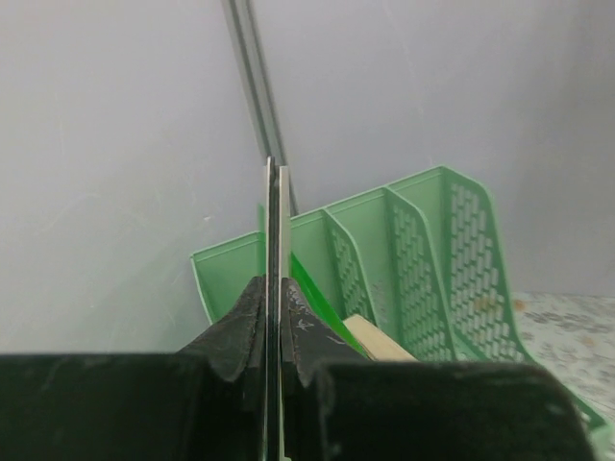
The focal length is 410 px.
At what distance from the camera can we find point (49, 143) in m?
0.312

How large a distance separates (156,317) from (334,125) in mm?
370

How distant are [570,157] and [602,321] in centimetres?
24.7

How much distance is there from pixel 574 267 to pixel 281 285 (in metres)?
0.654

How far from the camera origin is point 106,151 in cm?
36.4

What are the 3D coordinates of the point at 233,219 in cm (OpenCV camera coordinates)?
(-10.3, -1.5, 57.1)

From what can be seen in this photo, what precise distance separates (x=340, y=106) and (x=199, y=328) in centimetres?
36.2

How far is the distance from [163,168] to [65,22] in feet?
0.521

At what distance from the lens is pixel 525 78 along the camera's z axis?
516 millimetres

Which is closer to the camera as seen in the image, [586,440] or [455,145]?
[586,440]

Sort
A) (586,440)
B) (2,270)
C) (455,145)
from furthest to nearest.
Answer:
(455,145) → (2,270) → (586,440)

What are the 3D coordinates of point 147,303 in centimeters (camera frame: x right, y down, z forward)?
(-16.5, 7.5, 41.5)

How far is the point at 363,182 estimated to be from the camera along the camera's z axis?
2.158 ft

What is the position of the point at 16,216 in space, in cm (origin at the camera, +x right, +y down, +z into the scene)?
(-21.4, -1.0, 28.8)

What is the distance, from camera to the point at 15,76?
0.287m

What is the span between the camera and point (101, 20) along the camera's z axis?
1.175 ft

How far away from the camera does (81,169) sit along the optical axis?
0.339 metres

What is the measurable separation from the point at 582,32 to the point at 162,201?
498 mm

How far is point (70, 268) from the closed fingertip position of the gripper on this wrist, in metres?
0.260

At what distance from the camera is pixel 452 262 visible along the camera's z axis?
0.574 metres

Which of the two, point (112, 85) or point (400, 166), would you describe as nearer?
point (112, 85)

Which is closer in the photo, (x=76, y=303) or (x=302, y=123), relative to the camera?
(x=76, y=303)

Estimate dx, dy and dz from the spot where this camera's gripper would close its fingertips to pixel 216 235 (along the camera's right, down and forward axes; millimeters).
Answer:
(-106, -13, 383)

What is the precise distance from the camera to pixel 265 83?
0.601 metres

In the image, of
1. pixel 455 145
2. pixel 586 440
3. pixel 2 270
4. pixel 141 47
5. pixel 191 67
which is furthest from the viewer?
pixel 455 145

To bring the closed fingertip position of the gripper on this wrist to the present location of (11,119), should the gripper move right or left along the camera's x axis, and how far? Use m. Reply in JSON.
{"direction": "left", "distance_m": 0.203}

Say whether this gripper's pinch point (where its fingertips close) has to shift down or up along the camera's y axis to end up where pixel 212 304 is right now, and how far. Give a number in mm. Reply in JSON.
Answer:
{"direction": "down", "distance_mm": 61}
